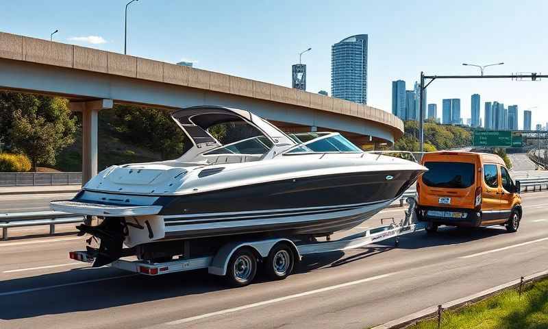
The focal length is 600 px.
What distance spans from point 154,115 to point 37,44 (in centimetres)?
4189

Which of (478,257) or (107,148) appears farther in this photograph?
(107,148)

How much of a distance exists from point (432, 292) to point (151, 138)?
55.6 metres

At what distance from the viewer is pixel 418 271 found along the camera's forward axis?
36.9ft

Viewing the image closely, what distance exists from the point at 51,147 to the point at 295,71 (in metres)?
25.9

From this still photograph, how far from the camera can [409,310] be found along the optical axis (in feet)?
27.3

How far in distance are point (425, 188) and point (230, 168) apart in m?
7.49

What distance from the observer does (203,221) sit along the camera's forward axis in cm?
916

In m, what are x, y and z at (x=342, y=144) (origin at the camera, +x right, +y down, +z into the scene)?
(1.33, -0.40, 11.77)

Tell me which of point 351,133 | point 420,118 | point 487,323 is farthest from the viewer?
point 351,133

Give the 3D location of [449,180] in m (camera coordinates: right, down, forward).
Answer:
(4.44, 0.41, 15.21)

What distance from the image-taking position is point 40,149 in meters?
48.9

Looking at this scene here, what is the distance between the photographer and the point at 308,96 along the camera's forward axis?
113 feet

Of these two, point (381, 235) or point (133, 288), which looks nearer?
point (133, 288)

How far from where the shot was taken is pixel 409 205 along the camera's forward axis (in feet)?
47.9

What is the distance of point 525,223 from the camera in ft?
63.7

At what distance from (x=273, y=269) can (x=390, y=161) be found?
381 cm

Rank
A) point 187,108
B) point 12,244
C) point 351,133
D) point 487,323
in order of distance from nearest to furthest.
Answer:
1. point 487,323
2. point 187,108
3. point 12,244
4. point 351,133

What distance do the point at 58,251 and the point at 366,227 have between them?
907 cm

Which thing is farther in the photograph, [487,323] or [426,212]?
[426,212]

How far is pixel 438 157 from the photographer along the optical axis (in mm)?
15578

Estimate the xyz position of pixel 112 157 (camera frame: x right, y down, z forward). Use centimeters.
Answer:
(-1654, -74, 6175)

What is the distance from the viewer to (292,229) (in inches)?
422
